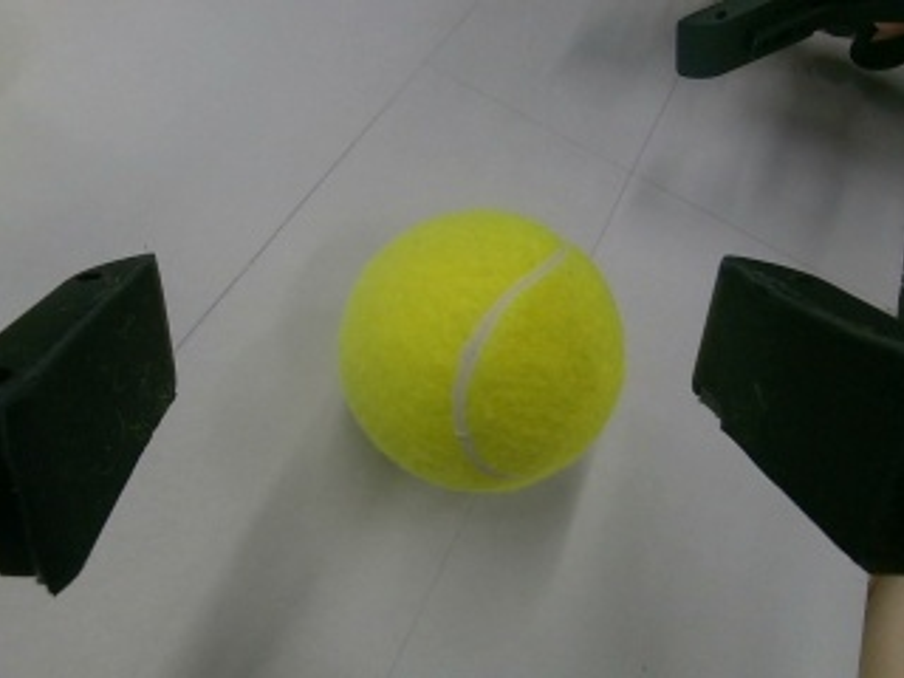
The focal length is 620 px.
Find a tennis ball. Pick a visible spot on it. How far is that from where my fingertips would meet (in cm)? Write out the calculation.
Where the fingertips would meet: at (422, 312), depth ≈ 10.8 cm
Tennis ball: at (481, 340), depth ≈ 11.9 cm
Ahead = object depth − fingertip depth = 11.9 − 10.8 = 1.1 cm
Right of the fingertips ≈ 1.2 cm
Down from the fingertips ≈ 0.5 cm
Distance = √(ahead² + right² + down²) = √(1.1² + 1.2² + 0.5²) = 1.7 cm
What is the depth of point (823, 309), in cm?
7.5
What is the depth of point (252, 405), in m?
0.168
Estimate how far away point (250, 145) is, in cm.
21.0
